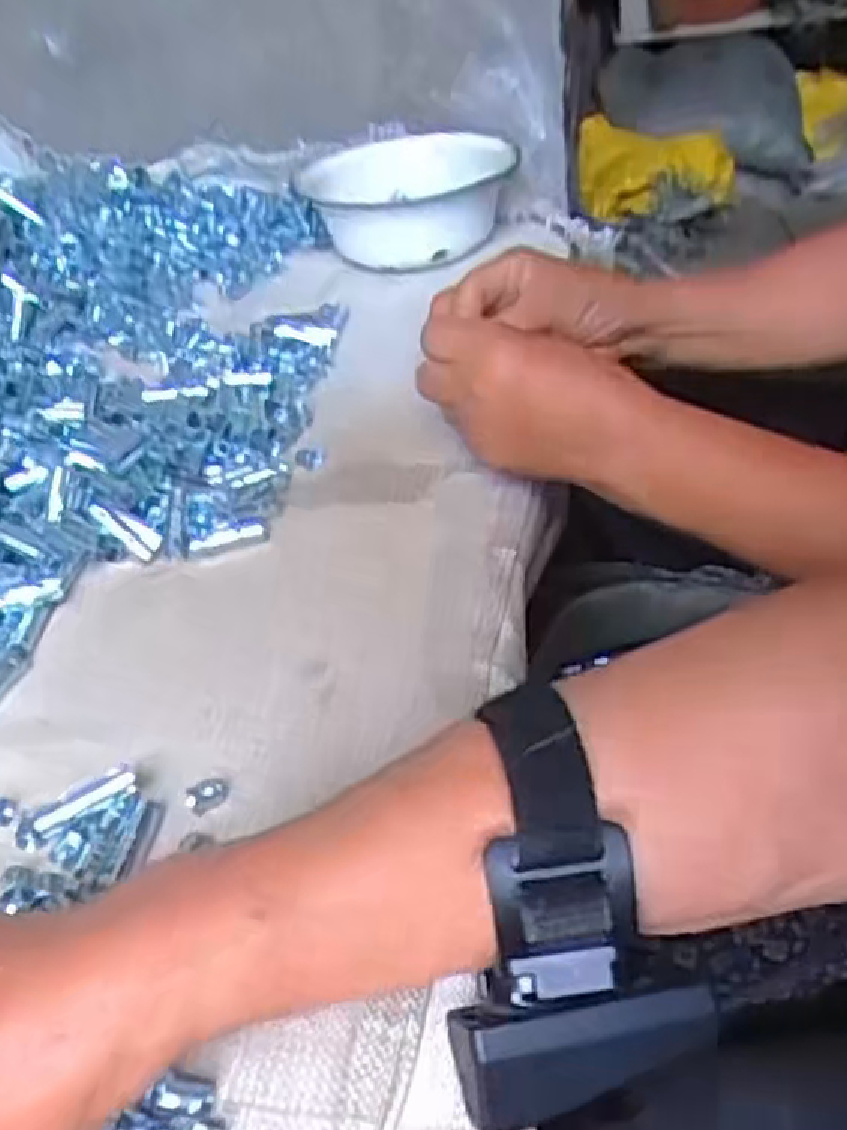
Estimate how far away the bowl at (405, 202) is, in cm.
85.5
